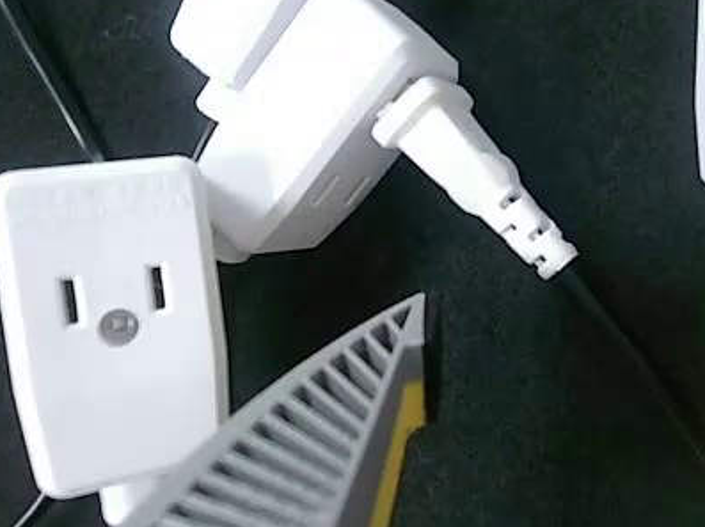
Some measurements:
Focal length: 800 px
Camera distance of the outlet socket?

approximately 120 mm

How long is the outlet socket, measured along its longest visible side?

approximately 47 mm

